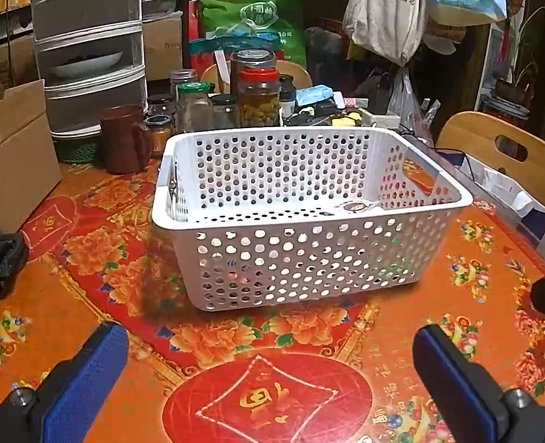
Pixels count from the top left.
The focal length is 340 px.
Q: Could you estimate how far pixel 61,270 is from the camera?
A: I'd say 0.366 metres.
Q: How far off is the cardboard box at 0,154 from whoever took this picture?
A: Its depth is about 0.364 metres.
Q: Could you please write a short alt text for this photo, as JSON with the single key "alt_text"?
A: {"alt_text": "A white perforated plastic basket on a table with a patterned orange and red cover, with jars, a brown mug and a drawer unit behind it."}
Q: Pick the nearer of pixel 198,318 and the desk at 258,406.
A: The desk at 258,406 is closer to the camera.
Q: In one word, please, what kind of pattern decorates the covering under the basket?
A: Floral
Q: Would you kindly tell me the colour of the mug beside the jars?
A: Dark brown
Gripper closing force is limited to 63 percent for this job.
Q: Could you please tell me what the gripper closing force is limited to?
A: 63 percent
